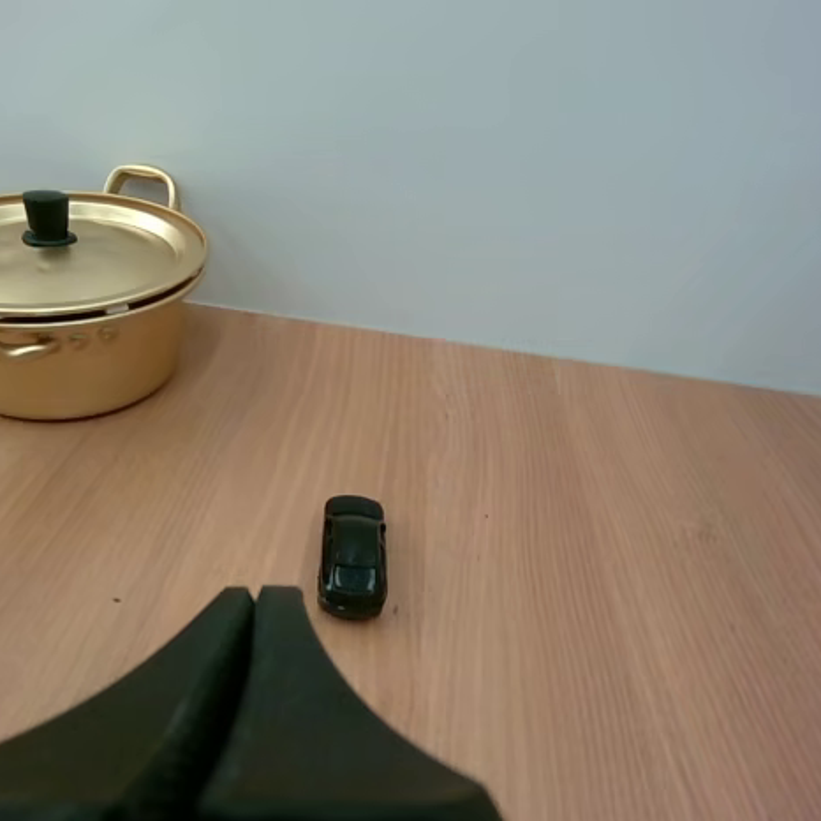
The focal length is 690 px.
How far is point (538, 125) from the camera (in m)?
0.396
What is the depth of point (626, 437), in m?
0.402
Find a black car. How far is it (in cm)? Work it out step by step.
Pixel: (351, 555)
Edge pixels: (321, 557), (386, 557)
Size in the image = 386 − 321 = 65 px
True size ≈ 2.6 cm
Distance from the camera = focal length × true size / size in the image = 690 × 2.6 / 65 = 27.6 cm
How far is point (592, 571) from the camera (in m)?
0.309
